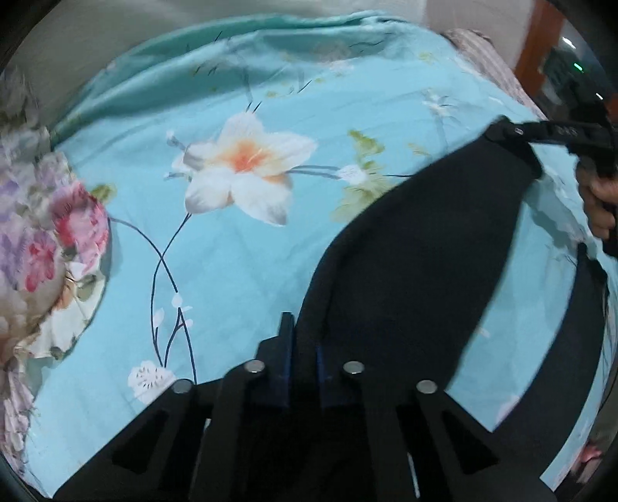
Euclidean the spot at pixel (399, 251)–the black pants seen at (417, 254) (inches) = 0.5
farther of the spot at pixel (445, 145) and the spot at pixel (399, 251) = spot at pixel (445, 145)
depth of the black pants seen at (417, 254) (inches) = 5.3
range to the spot at pixel (123, 142) (inches) = 6.1
nearest pick (the spot at pixel (505, 320), the spot at pixel (110, 167)) = spot at pixel (505, 320)
line length the spot at pixel (409, 180) to the spot at pixel (505, 320) (inches) = 4.9
